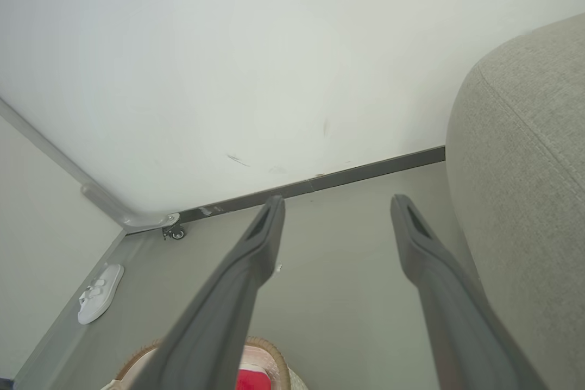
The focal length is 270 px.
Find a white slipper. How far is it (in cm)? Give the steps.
Location: (99, 293)
Edges: (90, 285), (111, 303)
Apparent size = sqrt((111 - 90)^2 + (303 - 285)^2) = 28 px
True size ≈ 7.4 cm
Depth = focal length * true size / apparent size = 270 * 7.4 / 28 = 71.4 cm
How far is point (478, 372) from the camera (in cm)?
5.2
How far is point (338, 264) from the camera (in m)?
0.579
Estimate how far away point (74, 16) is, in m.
0.479
